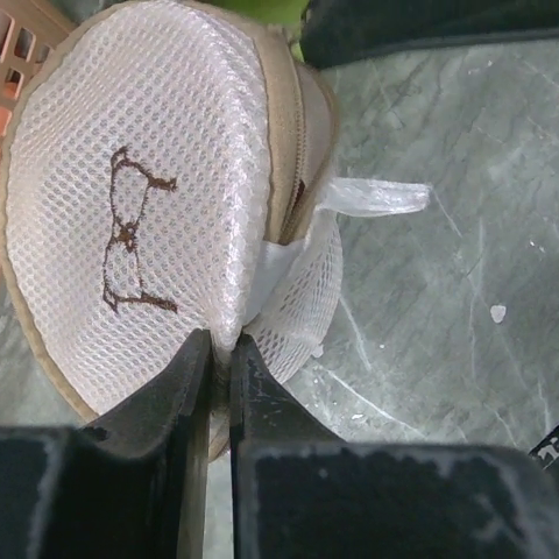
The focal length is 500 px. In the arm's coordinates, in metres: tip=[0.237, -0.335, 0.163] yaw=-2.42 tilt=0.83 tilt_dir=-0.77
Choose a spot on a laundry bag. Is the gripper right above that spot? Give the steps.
Laundry bag: pixel (174, 197)
Where the gripper would land: (261, 296)
Gap right in the picture ≈ -0.016 m
Gap up in the picture ≈ 0.042 m
Picture right, in the arm's axes = (cos(yaw), sin(yaw)) = (cos(-2.42), sin(-2.42)) = (-0.751, -0.661)
Picture up, in the arm's axes = (-sin(yaw), cos(yaw)) = (0.661, -0.751)
Move = gap right × picture right + gap up × picture up = -0.016 × (-0.751, -0.661) + 0.042 × (0.661, -0.751) = (0.040, -0.021) m
New position = tip + move = (0.237, -0.335) + (0.040, -0.021) = (0.277, -0.356) m
Length of the move = √(0.040² + (-0.021)²) = 0.045 m
Lined up (within 0.02 m)? 0.045 ≥ 0.02, so no
